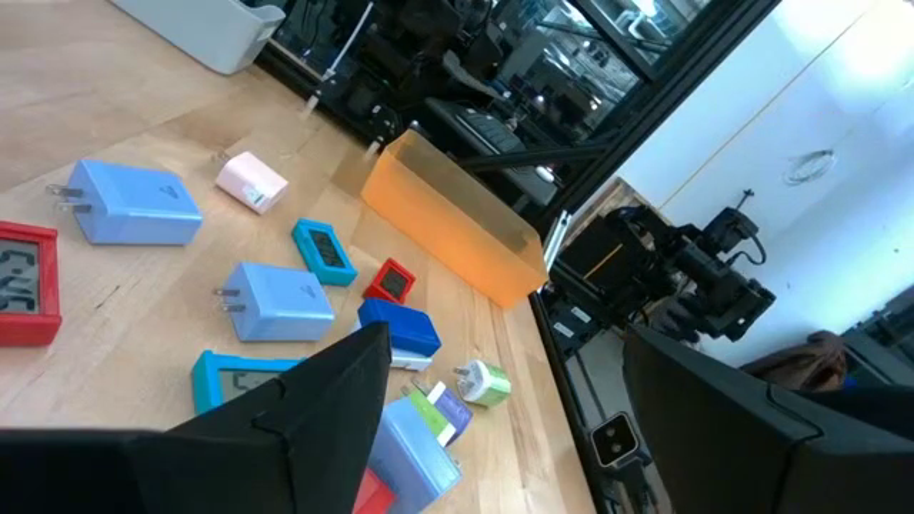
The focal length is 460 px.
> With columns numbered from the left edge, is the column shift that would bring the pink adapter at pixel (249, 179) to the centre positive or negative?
Positive.
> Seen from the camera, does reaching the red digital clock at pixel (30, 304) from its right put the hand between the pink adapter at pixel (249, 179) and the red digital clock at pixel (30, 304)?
Yes.
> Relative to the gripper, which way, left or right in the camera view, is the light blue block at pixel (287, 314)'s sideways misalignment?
Left.
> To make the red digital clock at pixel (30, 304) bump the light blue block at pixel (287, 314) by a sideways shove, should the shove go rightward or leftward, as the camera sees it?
Rightward.
